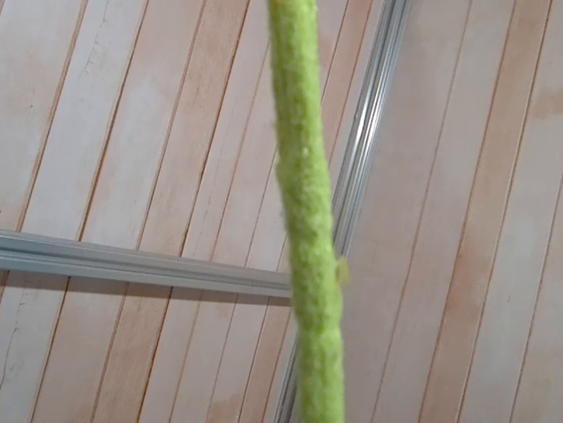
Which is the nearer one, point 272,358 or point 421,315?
point 421,315

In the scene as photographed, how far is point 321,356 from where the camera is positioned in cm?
7.7

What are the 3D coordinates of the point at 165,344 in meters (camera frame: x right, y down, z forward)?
(-0.149, 0.161, 0.722)

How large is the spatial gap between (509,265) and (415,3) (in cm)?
46.1

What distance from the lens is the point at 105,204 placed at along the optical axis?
627 millimetres

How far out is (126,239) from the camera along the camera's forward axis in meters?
0.655

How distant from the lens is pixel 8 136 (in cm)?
54.0

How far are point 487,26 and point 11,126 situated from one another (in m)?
0.687

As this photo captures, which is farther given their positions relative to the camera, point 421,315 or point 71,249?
point 421,315

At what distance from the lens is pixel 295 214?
0.245 ft

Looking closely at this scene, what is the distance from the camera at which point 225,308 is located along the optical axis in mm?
784

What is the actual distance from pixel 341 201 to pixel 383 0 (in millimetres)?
346

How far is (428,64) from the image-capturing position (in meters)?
0.861

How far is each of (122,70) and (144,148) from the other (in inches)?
3.57

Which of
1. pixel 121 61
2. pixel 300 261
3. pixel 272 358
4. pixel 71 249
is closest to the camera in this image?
pixel 300 261

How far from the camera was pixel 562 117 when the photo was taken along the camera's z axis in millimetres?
708

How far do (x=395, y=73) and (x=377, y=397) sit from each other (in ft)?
1.655

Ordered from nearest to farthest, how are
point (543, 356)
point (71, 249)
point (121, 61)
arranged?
point (71, 249) → point (121, 61) → point (543, 356)

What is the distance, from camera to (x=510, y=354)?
70.9 cm

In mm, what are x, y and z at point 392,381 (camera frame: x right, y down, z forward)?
(175, 241, 815)

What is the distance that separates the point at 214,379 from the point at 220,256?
0.171 meters

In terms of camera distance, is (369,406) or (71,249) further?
(369,406)

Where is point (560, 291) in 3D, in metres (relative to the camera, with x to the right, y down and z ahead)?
(0.374, 0.099, 0.679)
